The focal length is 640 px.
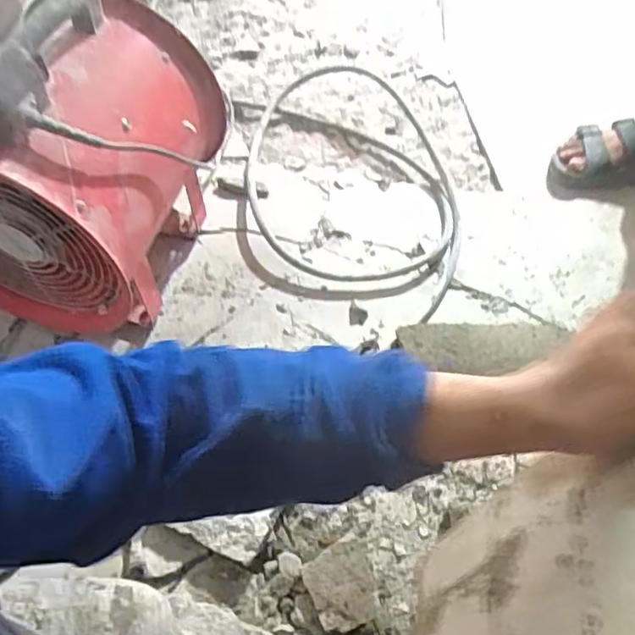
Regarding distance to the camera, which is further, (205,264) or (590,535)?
(205,264)

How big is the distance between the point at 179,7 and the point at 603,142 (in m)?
0.85

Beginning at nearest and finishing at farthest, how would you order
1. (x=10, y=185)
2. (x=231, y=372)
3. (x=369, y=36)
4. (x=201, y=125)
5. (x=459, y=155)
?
(x=231, y=372) < (x=10, y=185) < (x=201, y=125) < (x=459, y=155) < (x=369, y=36)

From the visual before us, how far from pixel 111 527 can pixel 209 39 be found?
116.0 cm

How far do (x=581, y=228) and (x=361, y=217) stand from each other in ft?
1.15

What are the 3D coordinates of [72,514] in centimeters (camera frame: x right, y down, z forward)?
(-10.8, 8.7, 28.3)

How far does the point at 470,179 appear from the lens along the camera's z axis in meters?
1.10

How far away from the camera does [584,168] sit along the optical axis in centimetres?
106.6

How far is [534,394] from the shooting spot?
31.6 cm

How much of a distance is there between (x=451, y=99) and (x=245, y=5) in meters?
0.48

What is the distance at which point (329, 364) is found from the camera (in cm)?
34.5

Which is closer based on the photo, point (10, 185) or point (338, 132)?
point (10, 185)

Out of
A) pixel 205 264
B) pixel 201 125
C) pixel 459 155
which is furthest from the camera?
pixel 459 155

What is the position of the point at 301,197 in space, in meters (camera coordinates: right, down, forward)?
(-0.025, -0.192, 1.031)

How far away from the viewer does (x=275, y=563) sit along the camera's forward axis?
71.7 centimetres

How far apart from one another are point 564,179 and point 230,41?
69.1 centimetres

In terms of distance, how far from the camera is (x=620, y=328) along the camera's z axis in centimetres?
30.3

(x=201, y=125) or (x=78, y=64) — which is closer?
(x=78, y=64)

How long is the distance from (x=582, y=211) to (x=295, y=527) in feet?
2.25

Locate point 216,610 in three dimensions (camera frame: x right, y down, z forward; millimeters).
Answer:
(-104, 303, 663)

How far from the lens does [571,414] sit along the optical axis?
306mm

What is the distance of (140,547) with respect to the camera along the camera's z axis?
0.70m

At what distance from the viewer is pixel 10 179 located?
1.968ft
